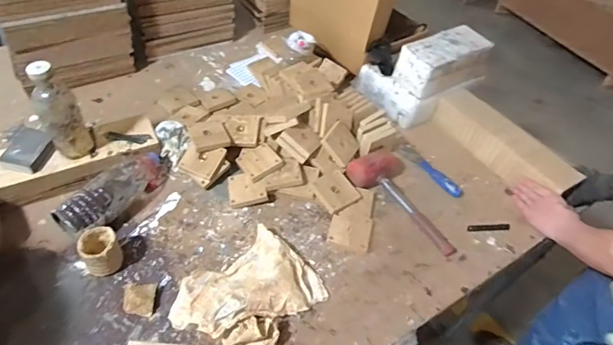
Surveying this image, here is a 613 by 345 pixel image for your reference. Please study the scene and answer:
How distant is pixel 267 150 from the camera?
0.92m

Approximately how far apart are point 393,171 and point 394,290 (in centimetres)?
30.4

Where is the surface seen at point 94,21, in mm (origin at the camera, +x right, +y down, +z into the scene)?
(-513, -365, 929)

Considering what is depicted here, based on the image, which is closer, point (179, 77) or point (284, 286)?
point (284, 286)

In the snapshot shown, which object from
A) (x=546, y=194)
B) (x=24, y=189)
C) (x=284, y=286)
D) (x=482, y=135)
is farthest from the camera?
(x=482, y=135)

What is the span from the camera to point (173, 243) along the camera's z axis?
2.611 ft

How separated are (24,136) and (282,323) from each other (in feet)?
2.08

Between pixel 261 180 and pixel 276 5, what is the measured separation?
699 mm

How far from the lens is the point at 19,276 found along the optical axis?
2.394 ft

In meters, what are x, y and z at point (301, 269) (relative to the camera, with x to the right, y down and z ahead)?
(-0.010, 0.178, 0.755)

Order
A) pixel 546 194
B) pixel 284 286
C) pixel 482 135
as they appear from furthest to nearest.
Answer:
pixel 482 135, pixel 546 194, pixel 284 286

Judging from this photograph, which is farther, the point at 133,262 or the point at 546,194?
the point at 546,194

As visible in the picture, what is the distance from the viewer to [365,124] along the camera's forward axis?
3.203ft

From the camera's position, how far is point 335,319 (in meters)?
0.72

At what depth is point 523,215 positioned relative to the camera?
91.5cm

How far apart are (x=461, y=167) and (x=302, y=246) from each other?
46.8cm

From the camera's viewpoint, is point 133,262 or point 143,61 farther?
point 143,61

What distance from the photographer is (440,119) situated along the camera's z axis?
1.09 metres

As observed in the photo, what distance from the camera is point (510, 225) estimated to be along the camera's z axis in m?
0.92

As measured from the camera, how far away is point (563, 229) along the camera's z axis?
2.832 ft

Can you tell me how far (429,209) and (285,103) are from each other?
43.8cm

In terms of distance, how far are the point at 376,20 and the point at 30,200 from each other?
2.964 ft

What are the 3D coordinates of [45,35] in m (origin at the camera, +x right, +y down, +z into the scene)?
(-0.598, -0.314, 0.874)
